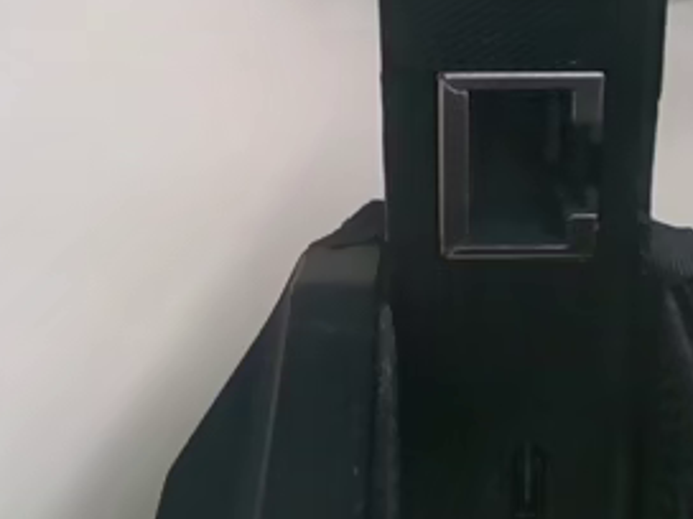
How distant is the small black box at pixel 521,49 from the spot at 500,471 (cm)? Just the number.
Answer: 3.4
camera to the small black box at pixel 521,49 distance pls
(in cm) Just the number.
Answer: 7.3
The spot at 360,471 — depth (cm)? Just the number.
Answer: 6.4
